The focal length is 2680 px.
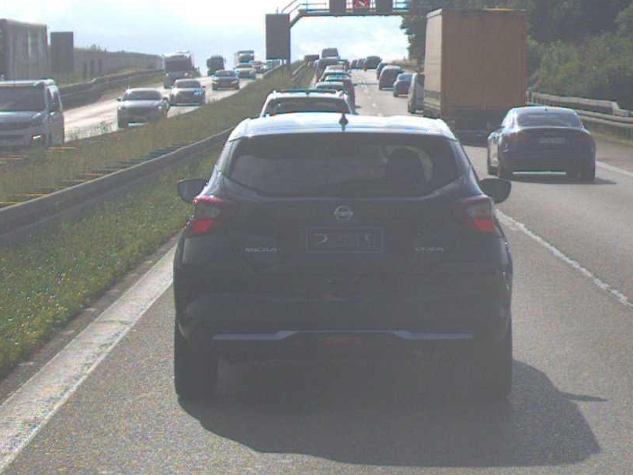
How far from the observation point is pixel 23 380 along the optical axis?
1505 cm

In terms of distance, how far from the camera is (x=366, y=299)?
13.2 metres

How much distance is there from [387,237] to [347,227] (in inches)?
14.9

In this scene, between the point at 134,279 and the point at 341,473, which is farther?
the point at 134,279

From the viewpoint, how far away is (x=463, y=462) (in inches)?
460

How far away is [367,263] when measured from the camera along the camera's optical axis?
13.1 m

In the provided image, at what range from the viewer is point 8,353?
1436 cm

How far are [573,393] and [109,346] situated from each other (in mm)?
3837

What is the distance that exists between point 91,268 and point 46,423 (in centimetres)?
693

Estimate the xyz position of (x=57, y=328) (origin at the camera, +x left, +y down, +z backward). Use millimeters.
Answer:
(1636, 570, -17087)

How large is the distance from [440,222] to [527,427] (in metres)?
1.12

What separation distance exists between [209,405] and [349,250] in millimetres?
1148

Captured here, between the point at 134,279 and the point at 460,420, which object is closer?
the point at 460,420

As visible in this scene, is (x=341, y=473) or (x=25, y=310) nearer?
(x=341, y=473)

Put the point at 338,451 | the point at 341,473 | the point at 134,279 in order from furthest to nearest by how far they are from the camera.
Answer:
the point at 134,279
the point at 338,451
the point at 341,473

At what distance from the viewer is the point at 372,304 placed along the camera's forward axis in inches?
506

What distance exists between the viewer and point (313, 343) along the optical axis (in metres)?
13.2

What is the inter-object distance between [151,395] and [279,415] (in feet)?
3.14

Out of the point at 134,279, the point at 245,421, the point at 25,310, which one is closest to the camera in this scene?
the point at 245,421

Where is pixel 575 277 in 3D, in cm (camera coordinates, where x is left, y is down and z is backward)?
(-226, 35, -2338)

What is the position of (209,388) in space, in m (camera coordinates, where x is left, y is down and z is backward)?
(0.54, 0.75, -13.49)

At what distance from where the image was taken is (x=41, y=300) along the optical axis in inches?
671

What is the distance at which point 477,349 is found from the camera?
13235 mm
